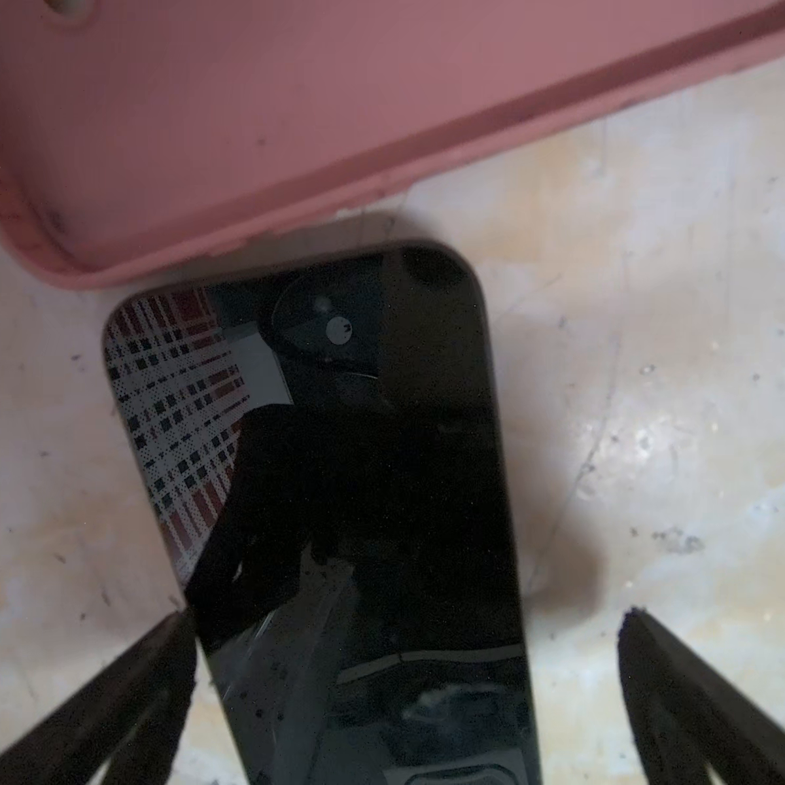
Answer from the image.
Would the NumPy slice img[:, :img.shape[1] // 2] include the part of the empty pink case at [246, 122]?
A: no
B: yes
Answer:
B
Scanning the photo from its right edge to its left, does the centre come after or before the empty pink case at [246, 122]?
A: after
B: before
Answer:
B
